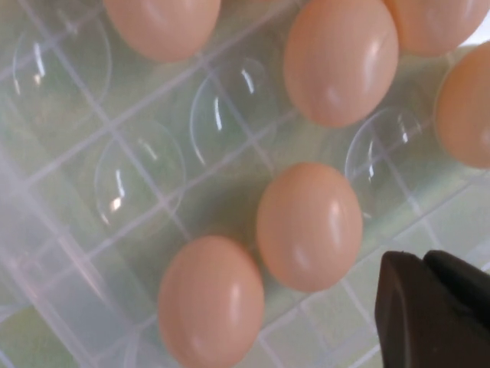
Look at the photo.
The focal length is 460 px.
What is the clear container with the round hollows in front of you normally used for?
Holding and storing eggs
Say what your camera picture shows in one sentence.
It shows brown eggs in a partly filled clear plastic tray, with a dark gripper at the lower right edge.
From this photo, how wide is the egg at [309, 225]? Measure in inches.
1.6
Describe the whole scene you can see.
Several brown eggs sit in a clear plastic tray with rounded hollows, some of which are empty. The tray is seen from above at a slant, over a pale greenish surface crossed by light lines. Dark gripper fingers show at the lower right edge.
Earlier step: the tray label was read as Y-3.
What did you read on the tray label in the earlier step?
Y-3
